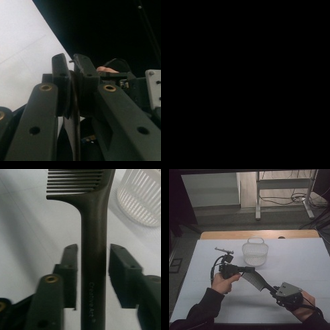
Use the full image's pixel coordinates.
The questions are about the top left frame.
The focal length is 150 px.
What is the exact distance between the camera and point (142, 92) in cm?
23.0

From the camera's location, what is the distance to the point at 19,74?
11.55 inches

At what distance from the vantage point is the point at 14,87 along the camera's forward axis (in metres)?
0.269

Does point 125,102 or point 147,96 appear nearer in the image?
point 125,102

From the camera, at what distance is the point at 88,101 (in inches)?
3.60

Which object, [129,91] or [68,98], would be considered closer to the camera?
[68,98]

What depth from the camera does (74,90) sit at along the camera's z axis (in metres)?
0.095

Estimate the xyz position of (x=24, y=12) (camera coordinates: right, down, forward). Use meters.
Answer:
(-0.163, -0.199, 0.405)

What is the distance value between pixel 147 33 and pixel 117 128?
48.54 inches

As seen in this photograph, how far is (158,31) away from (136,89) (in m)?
1.067

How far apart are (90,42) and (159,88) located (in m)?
1.025

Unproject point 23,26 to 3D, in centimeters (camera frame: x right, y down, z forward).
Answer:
(-15.3, -14.6, 37.5)

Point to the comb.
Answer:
[73,133]

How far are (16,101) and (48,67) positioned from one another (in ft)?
0.551

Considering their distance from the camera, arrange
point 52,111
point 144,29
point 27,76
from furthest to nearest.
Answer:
point 144,29 → point 27,76 → point 52,111

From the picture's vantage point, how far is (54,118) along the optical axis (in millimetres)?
60

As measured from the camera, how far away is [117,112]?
65 mm

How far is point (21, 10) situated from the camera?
15.47 inches
